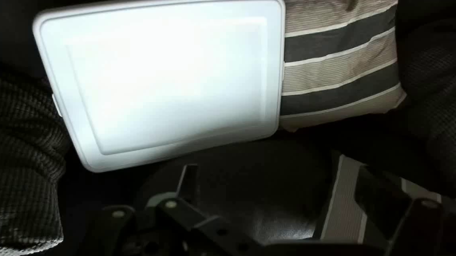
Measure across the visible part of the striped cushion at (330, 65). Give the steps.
Actual span ~ 33.9 cm
Endpoints: (284, 65), (397, 65)
Span in pixels = 397 - 284 = 113 px
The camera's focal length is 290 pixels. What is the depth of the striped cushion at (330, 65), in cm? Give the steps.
Distance = focal length * actual span / span in pixels = 290 * 33.9 / 113 = 87.0 cm
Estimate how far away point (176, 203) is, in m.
0.116
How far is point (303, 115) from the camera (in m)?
0.907
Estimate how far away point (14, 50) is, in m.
0.691
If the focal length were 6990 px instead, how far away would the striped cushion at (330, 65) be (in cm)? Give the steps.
Distance = focal length * actual span / span in pixels = 6990 * 33.9 / 113 = 2097.0 cm
